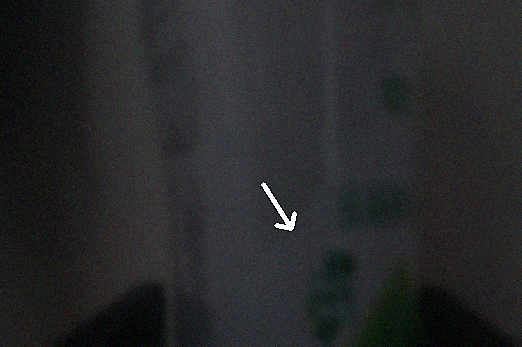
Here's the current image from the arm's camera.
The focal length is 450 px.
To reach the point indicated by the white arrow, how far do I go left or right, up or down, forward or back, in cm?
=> The move is 0.1 cm to the left, 3.9 cm up and 3.0 cm back.
